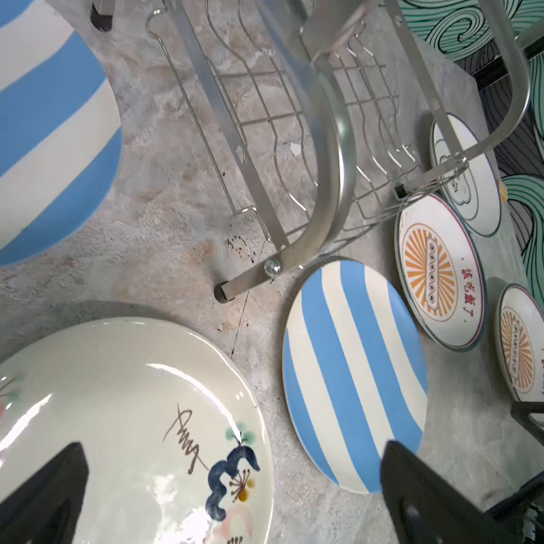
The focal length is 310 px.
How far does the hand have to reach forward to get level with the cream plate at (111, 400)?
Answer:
~0.077 m.
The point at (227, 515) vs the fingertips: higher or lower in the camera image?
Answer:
Lower.
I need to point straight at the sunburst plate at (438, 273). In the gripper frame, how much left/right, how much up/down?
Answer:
Right by 0.287 m / down by 0.094 m.
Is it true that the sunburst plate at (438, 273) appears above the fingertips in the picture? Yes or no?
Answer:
Yes.
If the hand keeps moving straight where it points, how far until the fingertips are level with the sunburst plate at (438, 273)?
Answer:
~0.317 m.
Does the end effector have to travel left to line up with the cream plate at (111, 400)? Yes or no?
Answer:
Yes.
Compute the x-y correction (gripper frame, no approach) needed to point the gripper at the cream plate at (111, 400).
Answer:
Left by 0.074 m / down by 0.059 m.
